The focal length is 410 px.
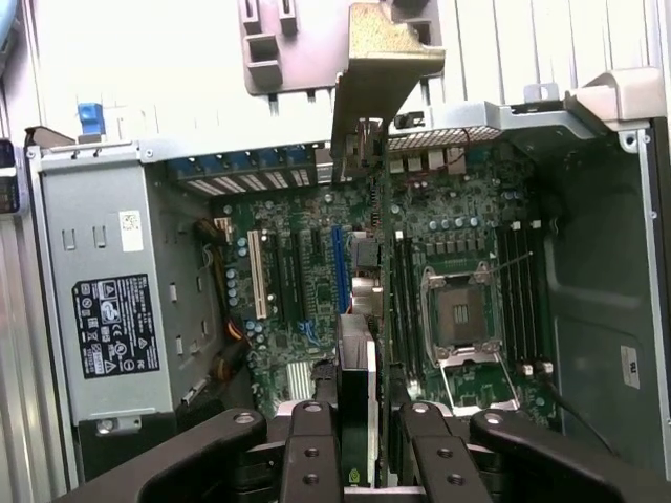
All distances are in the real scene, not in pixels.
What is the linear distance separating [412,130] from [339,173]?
0.333 feet

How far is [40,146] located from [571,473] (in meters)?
0.32

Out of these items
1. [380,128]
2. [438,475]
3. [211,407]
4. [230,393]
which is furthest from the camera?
[230,393]

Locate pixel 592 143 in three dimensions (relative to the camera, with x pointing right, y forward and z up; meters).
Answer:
(0.187, 0.296, 0.083)

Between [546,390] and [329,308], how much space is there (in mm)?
237

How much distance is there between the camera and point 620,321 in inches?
12.44

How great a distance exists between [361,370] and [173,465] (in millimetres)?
58

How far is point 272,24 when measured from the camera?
1.381ft

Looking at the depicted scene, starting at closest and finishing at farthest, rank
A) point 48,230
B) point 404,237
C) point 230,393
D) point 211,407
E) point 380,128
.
point 380,128 → point 48,230 → point 211,407 → point 230,393 → point 404,237

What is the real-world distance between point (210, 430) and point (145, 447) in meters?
0.22

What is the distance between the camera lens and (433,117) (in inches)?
10.41

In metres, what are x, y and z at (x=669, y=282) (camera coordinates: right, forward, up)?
(0.223, 0.271, -0.017)

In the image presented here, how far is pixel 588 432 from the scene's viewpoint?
0.37 metres

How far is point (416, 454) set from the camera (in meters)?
0.09

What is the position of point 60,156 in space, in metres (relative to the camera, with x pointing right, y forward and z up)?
(-0.177, 0.263, 0.065)

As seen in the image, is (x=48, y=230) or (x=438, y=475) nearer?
(x=438, y=475)

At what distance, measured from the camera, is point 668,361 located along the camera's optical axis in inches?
10.73

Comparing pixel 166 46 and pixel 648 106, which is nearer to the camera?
pixel 648 106

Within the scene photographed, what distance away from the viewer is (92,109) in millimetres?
266

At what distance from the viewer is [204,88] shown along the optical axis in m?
0.43

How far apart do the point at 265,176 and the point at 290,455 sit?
271mm

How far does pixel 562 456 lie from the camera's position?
8.5 centimetres

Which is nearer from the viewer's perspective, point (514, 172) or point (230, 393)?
point (230, 393)
